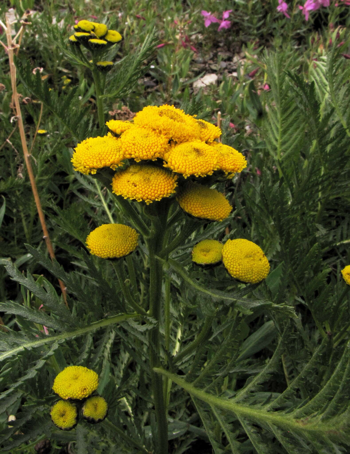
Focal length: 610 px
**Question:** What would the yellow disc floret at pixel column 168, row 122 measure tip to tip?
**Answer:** 1.5cm

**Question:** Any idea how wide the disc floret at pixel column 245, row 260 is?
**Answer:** 1.2cm

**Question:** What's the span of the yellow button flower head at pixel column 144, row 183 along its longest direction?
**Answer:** 1.4cm

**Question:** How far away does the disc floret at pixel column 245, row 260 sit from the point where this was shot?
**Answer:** 13.7cm

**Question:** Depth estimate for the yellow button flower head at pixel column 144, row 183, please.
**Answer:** 13.3cm

